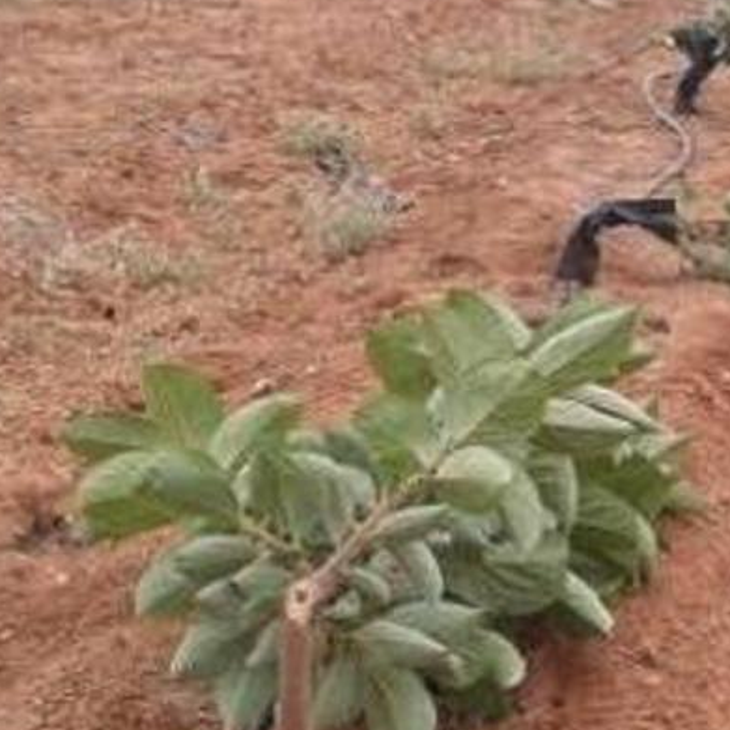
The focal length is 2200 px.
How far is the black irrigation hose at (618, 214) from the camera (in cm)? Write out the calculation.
Edge pixels: (555, 266), (677, 206)
True size ≈ 35.5 cm
Size in the image = √((677 − 555)² + (266 − 206)²) = 136 px
Depth = focal length × true size / size in the image = 2200 × 35.5 / 136 = 574.3 cm
